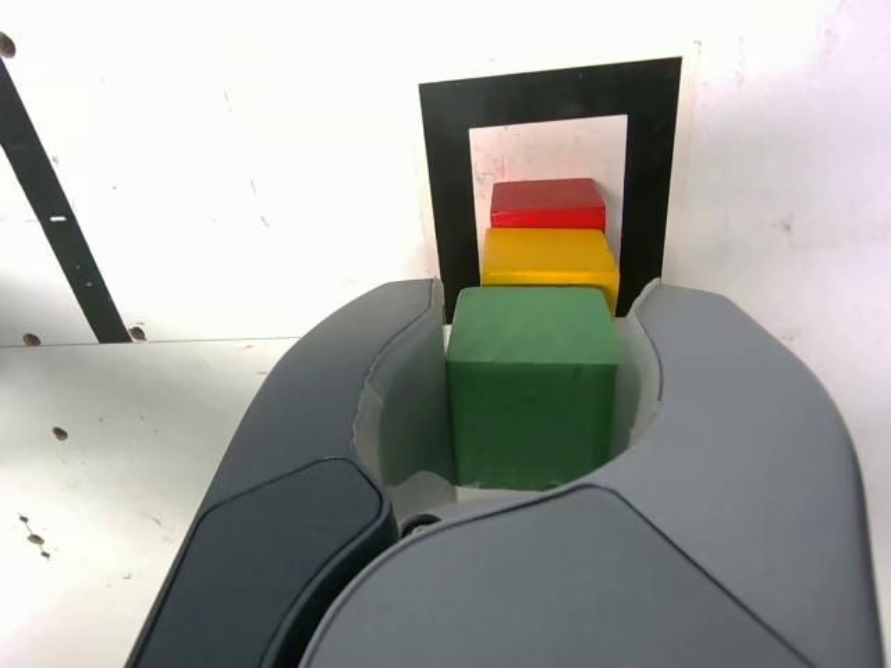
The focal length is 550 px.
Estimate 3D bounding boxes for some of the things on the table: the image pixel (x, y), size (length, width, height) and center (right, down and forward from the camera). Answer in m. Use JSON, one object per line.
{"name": "red block", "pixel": [578, 202], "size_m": [0.038, 0.010, 0.041], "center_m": [0.037, -0.051, 0.207]}

